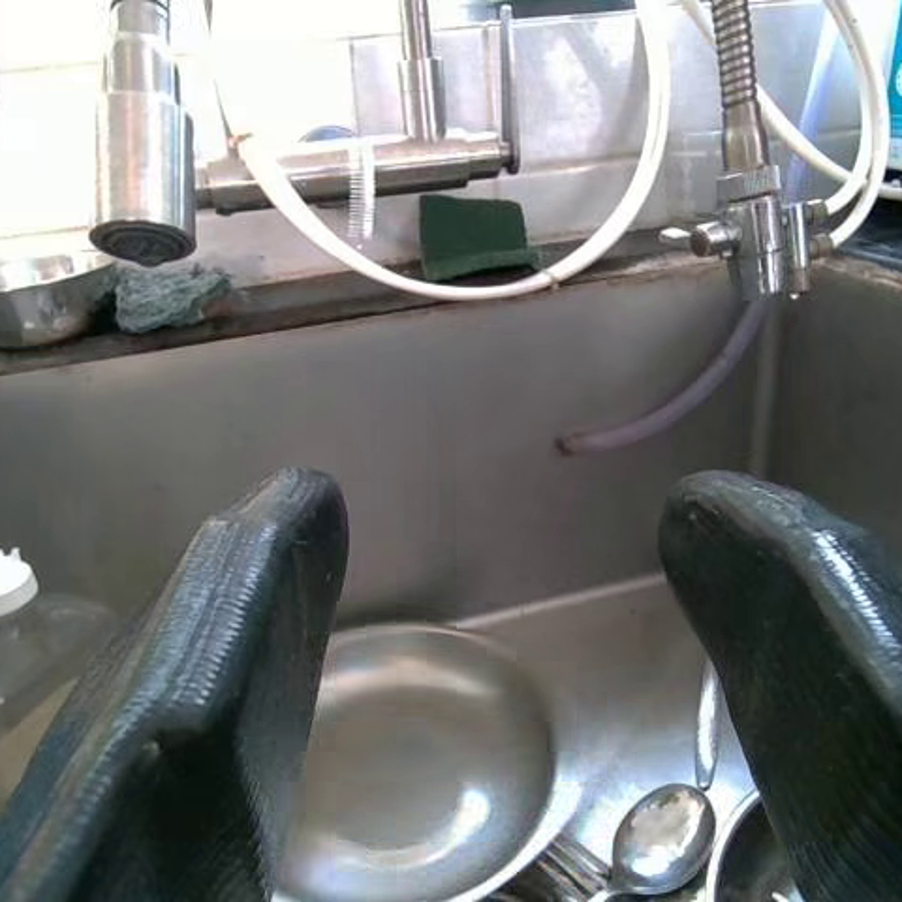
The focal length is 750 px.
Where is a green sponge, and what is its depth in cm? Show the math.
Pixel: (466, 235)
Edge pixels: (422, 239), (525, 231)
Size in the image = sqrt((525 - 422)^2 + (239 - 231)^2) = 103 px
Physical size: about 5.9 cm
Depth = focal length * physical size / size in the image = 750 * 5.9 / 103 = 43.0 cm
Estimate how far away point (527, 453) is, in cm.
44.6
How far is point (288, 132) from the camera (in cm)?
40.9
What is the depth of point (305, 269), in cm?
43.1
